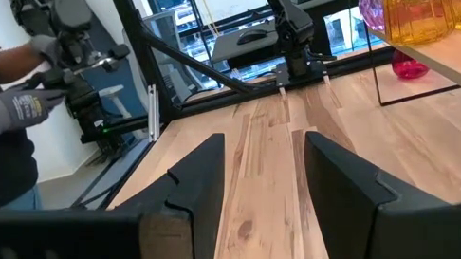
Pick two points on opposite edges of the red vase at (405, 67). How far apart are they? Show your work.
Actual span ≈ 6.1 cm
Opposite edges: (392, 60), (421, 76)
Apparent span = √((421 − 392)² + (76 − 60)²) = 33 px
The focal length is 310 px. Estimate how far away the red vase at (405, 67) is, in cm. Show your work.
Depth = focal length × actual span ÷ apparent span = 310 × 6.1 ÷ 33 = 57.3 cm
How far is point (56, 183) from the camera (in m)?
3.00
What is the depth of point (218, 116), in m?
0.75
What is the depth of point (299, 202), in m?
0.38
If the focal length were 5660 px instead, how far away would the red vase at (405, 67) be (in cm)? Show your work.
Depth = focal length × actual span ÷ apparent span = 5660 × 6.1 ÷ 33 = 1046.2 cm
